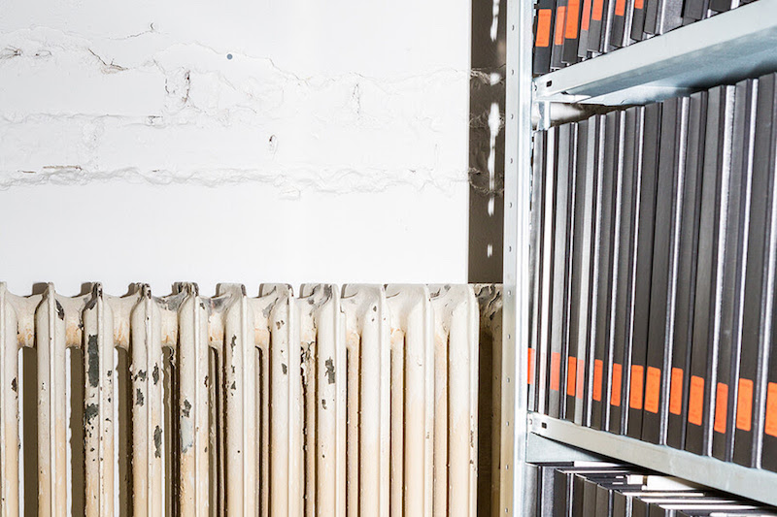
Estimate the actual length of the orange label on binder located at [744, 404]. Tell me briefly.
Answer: Estimated 42 millimeters.
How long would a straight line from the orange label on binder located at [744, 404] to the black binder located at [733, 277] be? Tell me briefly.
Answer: approx 105 millimeters
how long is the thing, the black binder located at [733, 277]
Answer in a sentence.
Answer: It measures roughly 317 millimeters.
